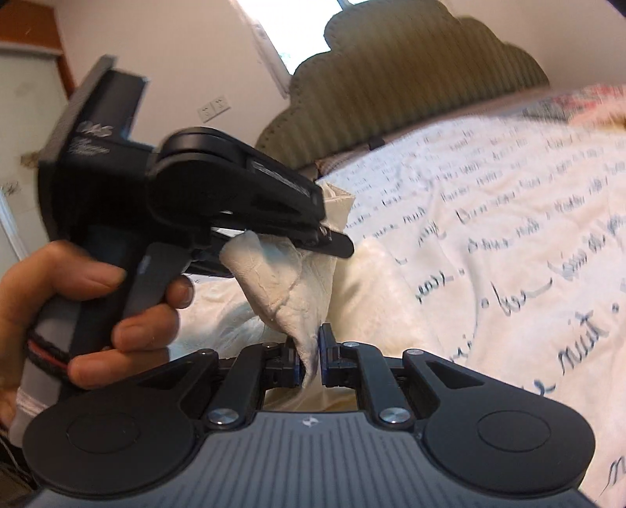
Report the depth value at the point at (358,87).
131.2 centimetres
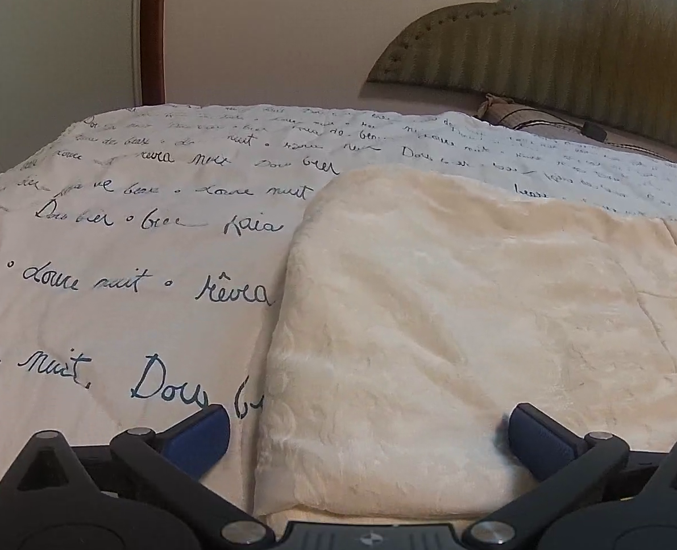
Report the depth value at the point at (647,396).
13.6 centimetres
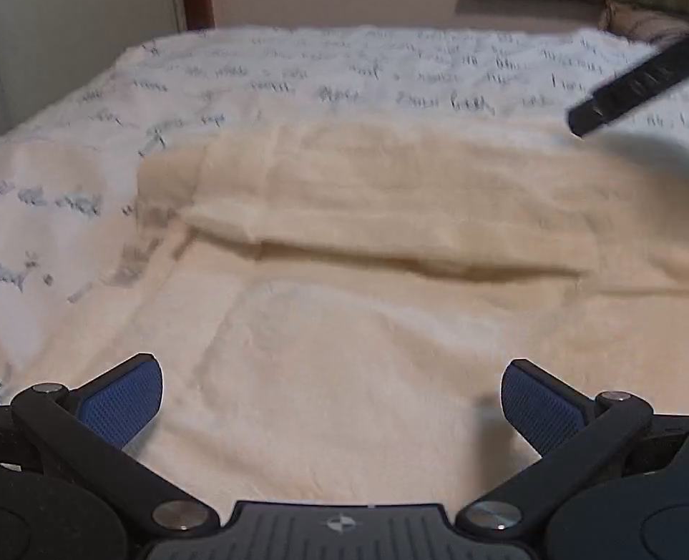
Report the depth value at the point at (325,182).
24.2 centimetres
